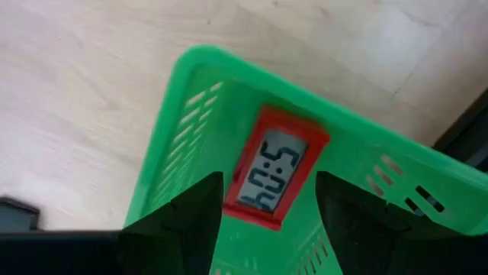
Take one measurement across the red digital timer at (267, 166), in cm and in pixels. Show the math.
True size ~ 3.5 cm
Edges: (242, 155), (303, 183)
Size in pixels = sqrt((303 - 242)**2 + (183 - 155)**2) = 67 px
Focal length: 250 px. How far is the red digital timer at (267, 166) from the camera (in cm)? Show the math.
Distance = focal length * true size / size in pixels = 250 * 3.5 / 67 = 13.1 cm
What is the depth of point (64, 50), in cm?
12.6
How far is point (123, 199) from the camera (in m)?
0.17
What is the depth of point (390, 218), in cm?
6.5
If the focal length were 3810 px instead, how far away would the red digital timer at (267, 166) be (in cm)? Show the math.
Distance = focal length * true size / size in pixels = 3810 * 3.5 / 67 = 199.0 cm
